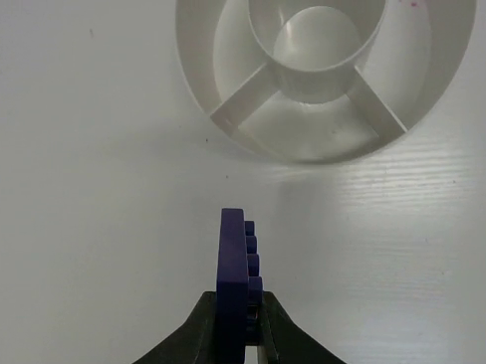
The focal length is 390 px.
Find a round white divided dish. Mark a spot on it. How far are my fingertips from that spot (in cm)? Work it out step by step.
Where the fingertips would meet: pixel (237, 298), depth ~ 14.9 cm
Round white divided dish: pixel (308, 80), depth ~ 20.4 cm
Ahead = object depth - fingertip depth = 20.4 - 14.9 = 5.5 cm
Right of the fingertips ~ 3.6 cm
Down from the fingertips ~ -10.6 cm
Distance = sqrt(ahead**2 + right**2 + down**2) = sqrt(5.5**2 + 3.6**2 + (-10.6)**2) = 12.5 cm
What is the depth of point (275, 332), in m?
0.100
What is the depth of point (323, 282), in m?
0.309
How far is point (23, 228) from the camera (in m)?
0.350
